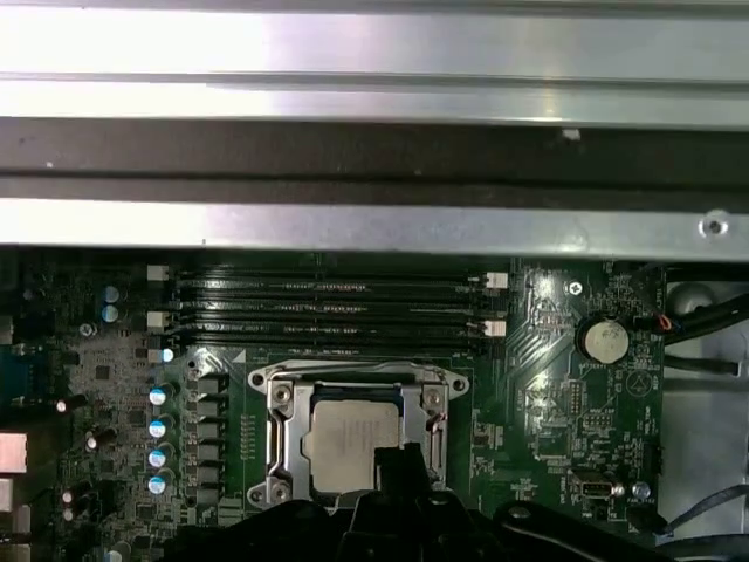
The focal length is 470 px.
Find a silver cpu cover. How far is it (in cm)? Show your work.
Location: (334, 410)
Edge pixels: (267, 434), (446, 434)
Apparent span = 446 - 267 = 179 px
Physical span ≈ 8.2 cm
Distance = focal length · physical span / apparent span = 470 · 8.2 / 179 = 21.5 cm
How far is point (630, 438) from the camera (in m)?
0.217
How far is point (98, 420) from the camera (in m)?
0.220
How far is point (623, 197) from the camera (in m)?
0.067
